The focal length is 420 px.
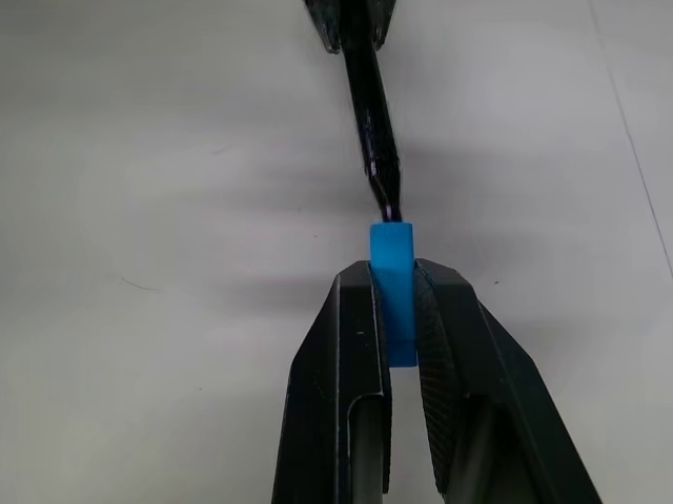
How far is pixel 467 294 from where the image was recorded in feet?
0.244

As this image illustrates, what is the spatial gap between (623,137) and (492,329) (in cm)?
21.5

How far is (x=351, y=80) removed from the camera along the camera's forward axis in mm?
127

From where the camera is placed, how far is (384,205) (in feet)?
0.352

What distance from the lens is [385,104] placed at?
0.399ft

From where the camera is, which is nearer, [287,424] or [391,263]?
[287,424]

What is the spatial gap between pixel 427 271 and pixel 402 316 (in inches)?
0.47

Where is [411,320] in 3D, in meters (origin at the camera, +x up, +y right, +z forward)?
(-0.015, 0.017, 0.090)

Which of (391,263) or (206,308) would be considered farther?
(206,308)

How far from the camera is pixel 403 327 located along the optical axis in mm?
90

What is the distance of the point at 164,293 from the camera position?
16.6cm

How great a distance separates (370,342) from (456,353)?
1.3 cm

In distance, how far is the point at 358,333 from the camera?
2.68 inches

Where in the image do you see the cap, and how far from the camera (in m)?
(391, 276), 0.093 m

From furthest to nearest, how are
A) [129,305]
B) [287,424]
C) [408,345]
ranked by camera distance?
[129,305] → [408,345] → [287,424]

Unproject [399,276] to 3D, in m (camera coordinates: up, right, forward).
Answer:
(-0.006, 0.015, 0.093)

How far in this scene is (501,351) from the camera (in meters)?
0.065

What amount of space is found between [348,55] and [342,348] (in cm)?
10.1
